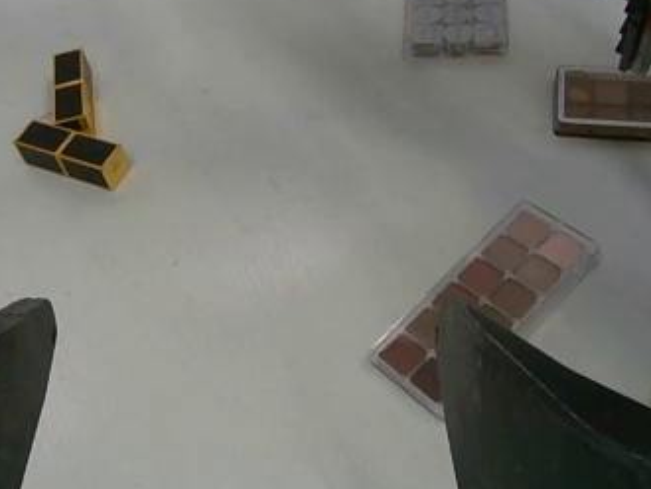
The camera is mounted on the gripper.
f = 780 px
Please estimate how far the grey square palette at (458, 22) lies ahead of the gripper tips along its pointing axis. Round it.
37 centimeters
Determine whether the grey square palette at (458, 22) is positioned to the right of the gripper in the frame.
Yes
